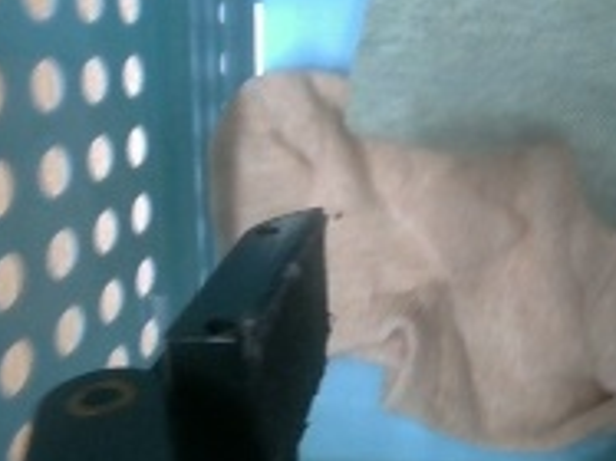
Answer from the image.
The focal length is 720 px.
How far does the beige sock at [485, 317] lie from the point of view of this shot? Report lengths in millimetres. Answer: 174
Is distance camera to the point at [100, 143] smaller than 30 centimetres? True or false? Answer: True.
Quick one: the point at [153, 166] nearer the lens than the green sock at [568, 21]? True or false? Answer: False.
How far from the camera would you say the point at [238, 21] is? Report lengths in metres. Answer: 0.170
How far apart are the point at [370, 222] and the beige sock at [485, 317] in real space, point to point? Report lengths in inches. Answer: 1.5
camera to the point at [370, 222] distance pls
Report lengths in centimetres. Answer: 17.2
